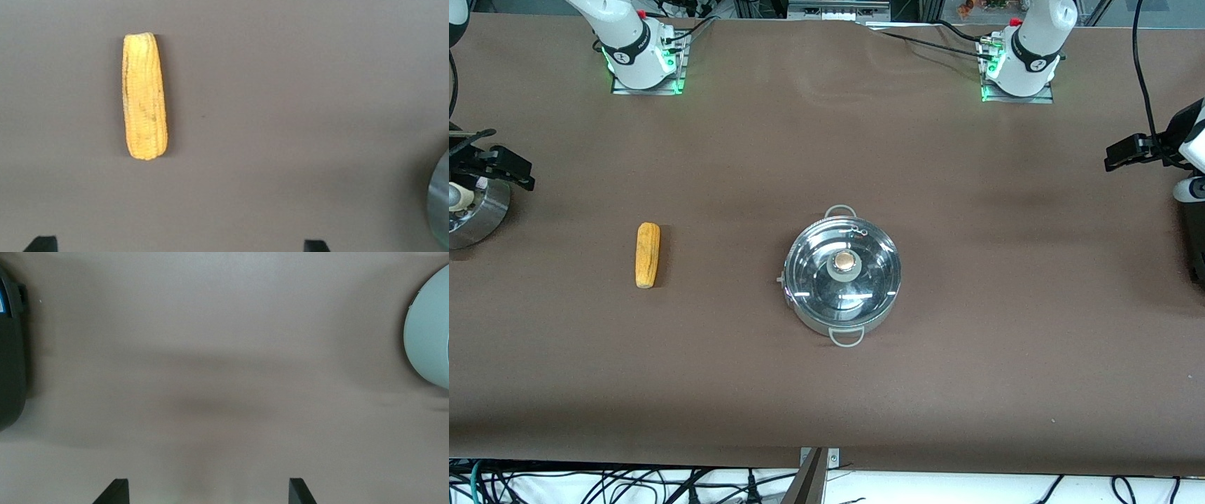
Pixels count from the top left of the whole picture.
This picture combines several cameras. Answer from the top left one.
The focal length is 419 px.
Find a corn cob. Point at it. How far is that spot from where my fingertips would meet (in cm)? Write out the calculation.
Where the fingertips would meet: at (184, 249), depth ≈ 16.4 cm
Corn cob: at (144, 96), depth ≈ 49.6 cm
Ahead = object depth − fingertip depth = 49.6 − 16.4 = 33.2 cm
Right of the fingertips ≈ -6.8 cm
Down from the fingertips ≈ -6.1 cm
Straight-line distance = √(ahead² + right² + down²) = √(33.2² + (-6.8)² + (-6.1)²) = 34.4 cm
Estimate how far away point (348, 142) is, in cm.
54.9
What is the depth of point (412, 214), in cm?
56.6
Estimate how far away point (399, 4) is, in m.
0.52
